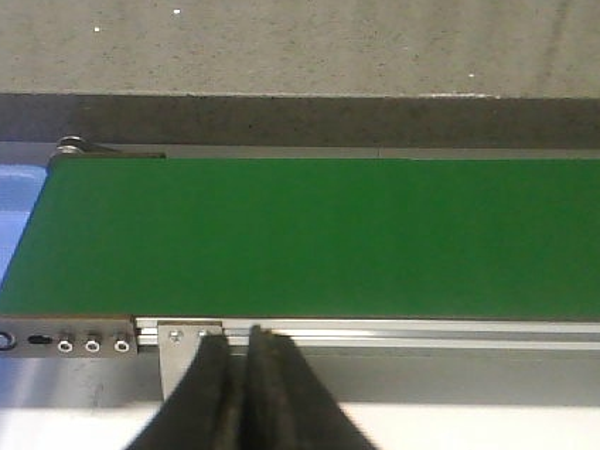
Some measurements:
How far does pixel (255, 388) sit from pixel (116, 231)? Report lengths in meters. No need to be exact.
0.31 meters
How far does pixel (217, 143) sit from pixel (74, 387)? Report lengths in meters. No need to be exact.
0.20 meters
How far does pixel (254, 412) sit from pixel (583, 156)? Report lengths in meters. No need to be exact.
0.47 meters
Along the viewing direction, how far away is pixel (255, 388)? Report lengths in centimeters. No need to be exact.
11 centimeters
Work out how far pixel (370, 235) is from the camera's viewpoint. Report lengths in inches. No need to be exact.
16 inches
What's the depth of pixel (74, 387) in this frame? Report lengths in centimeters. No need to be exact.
40 centimeters
